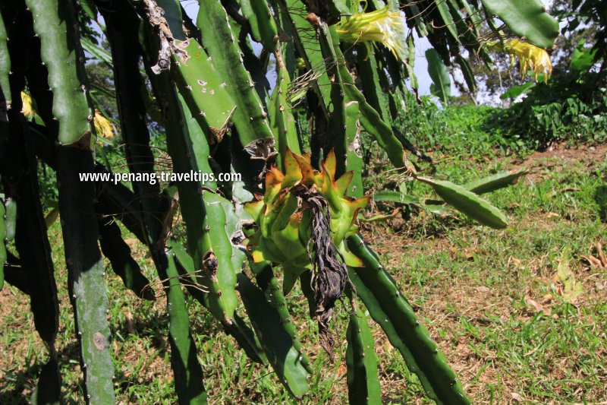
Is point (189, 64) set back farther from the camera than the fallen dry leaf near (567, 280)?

no

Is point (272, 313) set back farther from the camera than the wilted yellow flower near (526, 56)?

no

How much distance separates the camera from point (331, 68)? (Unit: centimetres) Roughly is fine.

Approximately 149cm.

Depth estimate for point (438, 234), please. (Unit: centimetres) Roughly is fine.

Approximately 261cm.

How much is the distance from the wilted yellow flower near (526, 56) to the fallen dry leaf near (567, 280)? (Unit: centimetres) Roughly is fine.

I'd say 61cm.

